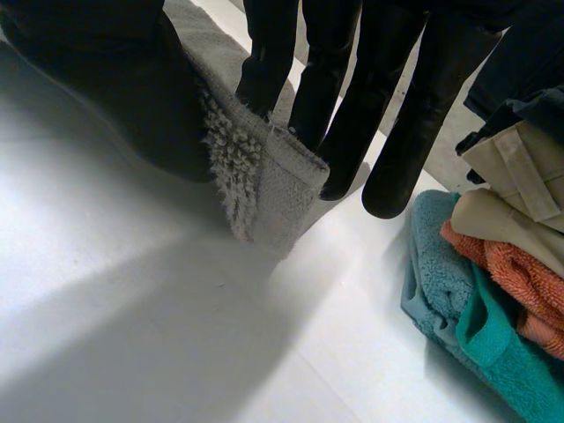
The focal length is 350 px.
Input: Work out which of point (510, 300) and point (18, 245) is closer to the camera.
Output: point (18, 245)
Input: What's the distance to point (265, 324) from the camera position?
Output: 19.1 centimeters
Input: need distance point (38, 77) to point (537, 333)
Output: 35.8 centimeters
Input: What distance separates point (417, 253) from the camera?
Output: 31.1 centimeters
